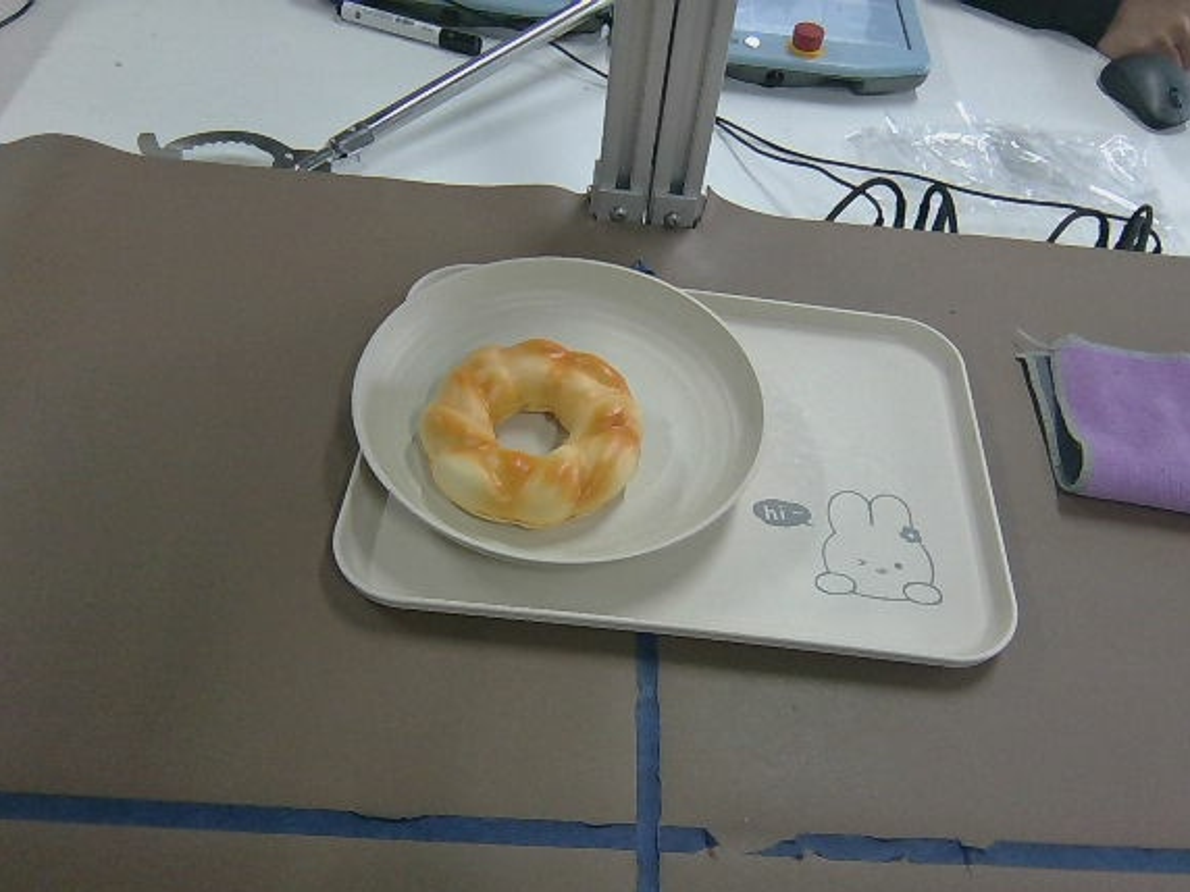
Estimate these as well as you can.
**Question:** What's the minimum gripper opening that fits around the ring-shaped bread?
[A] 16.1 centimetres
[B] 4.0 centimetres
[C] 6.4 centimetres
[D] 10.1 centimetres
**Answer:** D

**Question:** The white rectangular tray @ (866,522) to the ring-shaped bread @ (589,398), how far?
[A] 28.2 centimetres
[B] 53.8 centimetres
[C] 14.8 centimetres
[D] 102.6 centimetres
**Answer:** C

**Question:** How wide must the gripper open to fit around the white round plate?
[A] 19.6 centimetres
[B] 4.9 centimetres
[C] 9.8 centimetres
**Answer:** A

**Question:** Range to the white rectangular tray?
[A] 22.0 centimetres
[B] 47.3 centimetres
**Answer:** B

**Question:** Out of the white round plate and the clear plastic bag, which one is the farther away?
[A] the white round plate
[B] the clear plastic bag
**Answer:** B

